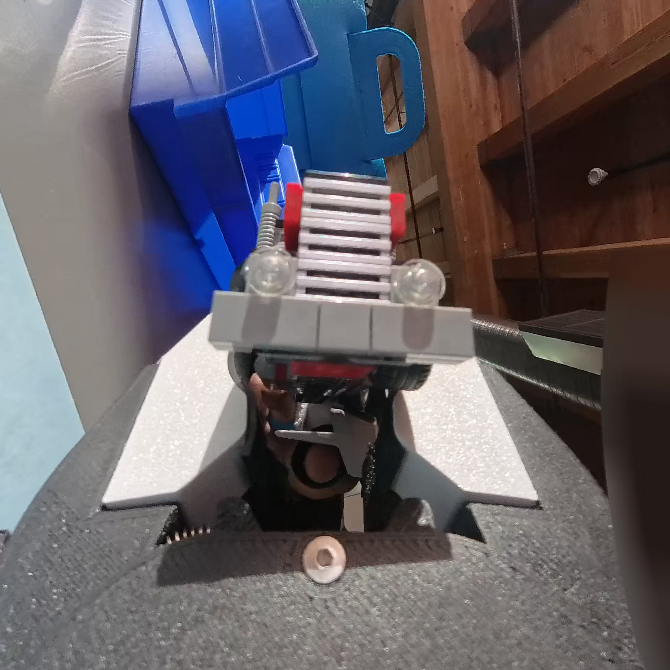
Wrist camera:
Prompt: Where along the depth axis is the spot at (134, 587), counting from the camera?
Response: 4.8 cm

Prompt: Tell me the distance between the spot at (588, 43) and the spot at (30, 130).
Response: 388.5 cm

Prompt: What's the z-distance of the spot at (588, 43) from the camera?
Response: 265.2 cm

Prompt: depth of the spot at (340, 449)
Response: 15.7 cm

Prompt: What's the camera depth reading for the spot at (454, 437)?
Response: 7.4 cm

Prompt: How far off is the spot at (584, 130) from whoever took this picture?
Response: 287.1 cm

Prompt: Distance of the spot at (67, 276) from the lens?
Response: 10.2 cm

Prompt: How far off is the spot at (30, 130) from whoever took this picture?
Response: 9.7 cm

